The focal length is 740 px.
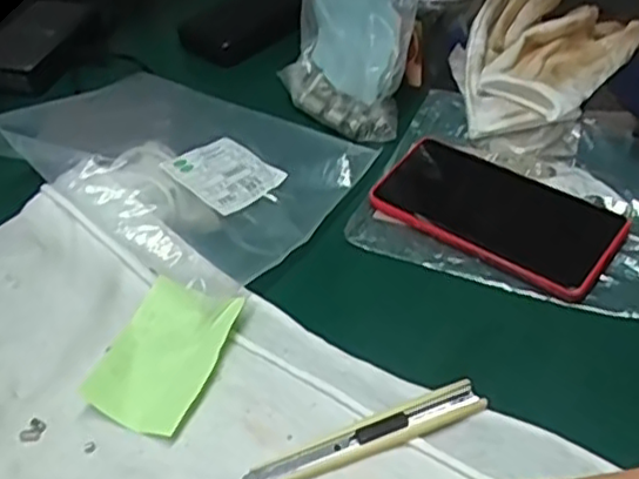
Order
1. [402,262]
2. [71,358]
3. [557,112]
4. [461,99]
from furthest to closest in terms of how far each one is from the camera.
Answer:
[461,99] → [557,112] → [402,262] → [71,358]

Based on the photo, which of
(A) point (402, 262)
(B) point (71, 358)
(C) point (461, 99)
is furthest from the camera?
(C) point (461, 99)

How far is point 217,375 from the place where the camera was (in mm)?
430

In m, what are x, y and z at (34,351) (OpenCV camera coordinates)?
(-0.167, 0.066, 0.437)

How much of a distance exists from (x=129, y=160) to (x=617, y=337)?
0.337 m

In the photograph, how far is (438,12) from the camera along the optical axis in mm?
592

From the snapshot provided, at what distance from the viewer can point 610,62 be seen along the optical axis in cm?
59.5

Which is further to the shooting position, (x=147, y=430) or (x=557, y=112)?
(x=557, y=112)

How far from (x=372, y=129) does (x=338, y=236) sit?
0.134 m

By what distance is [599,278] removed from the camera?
0.468m

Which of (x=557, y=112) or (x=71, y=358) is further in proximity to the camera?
(x=557, y=112)

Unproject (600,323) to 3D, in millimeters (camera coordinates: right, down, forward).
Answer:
(172, 51, 448)

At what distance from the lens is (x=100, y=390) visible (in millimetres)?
411

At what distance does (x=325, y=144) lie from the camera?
0.578 m

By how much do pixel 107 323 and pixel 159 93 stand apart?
0.240 m

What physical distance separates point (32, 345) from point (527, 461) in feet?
0.941

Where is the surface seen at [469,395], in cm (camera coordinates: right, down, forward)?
(8.1, 8.4, 39.9)

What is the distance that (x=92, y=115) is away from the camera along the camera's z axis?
56.2cm

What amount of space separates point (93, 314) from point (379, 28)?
303mm

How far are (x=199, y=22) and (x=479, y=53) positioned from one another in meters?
0.269

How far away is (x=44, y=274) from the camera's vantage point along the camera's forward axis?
1.515ft

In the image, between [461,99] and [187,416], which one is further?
[461,99]

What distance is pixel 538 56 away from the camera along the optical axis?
1.992 ft
